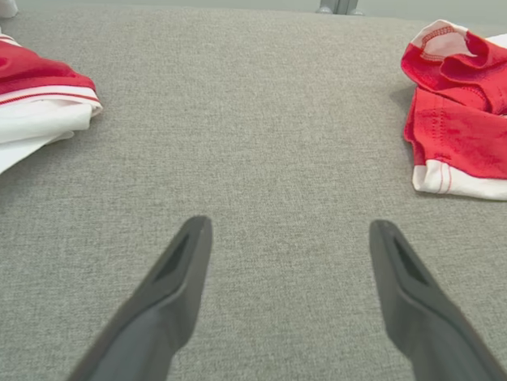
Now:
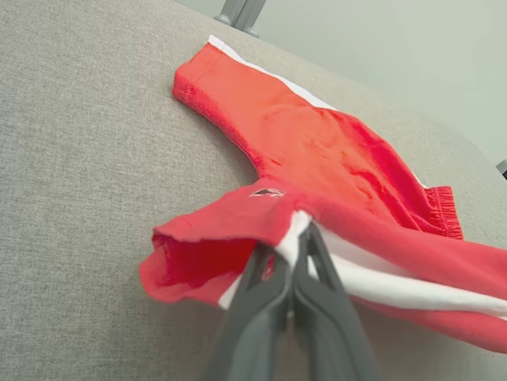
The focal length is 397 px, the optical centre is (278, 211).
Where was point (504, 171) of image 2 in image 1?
out of view
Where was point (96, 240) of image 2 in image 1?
[278, 318]
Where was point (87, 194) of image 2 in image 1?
[253, 263]
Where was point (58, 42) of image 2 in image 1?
[180, 95]
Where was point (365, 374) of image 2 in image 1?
on the gripper
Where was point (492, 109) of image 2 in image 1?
out of view
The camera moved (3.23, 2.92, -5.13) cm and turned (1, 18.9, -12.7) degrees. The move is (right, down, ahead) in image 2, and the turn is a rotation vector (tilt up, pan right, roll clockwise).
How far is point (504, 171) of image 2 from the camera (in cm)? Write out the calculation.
Match in image 1: out of view, so can't triangulate
Depth ~ 134.5 cm
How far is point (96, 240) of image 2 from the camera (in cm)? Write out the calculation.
Match in image 1: (278, 318)
Lens distortion: small
Corrected for the turn = (278, 318) rotated by (-1, -18.9, 12.7) degrees = (116, 315)
Shift in y = 315 - 240 = 75 px
Pixels from centre = 315 - 211 = 104 px
Depth = (focal length * move down - pixels from centre * move ahead) / shift = (397 * 2.92 - 104 * (-5.13)) / 75 = (1159.24 - (-533.52)) / 75 = 1692.76 / 75 = 22.6 cm
